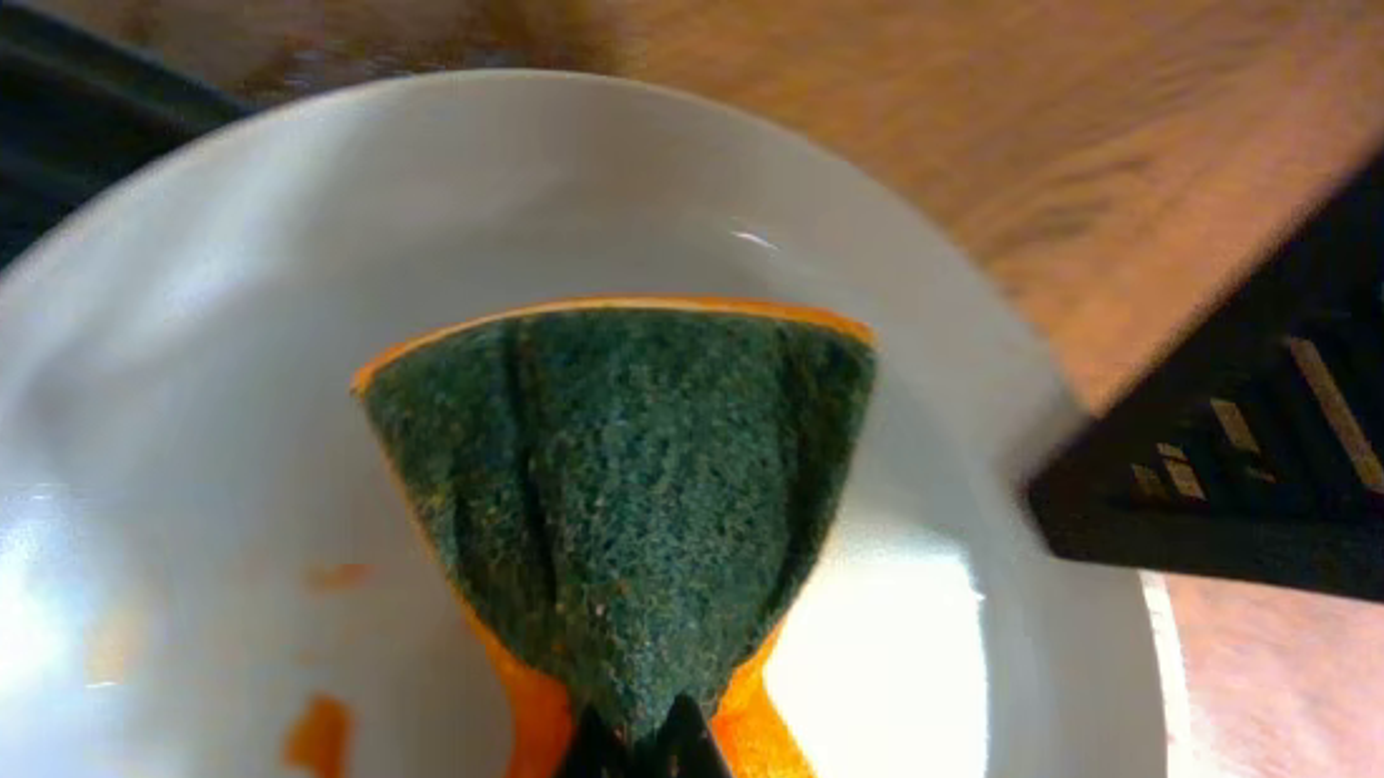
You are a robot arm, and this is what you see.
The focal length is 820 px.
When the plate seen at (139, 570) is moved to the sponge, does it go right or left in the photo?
right
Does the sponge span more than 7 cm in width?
no
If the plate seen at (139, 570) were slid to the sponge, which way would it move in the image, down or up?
up
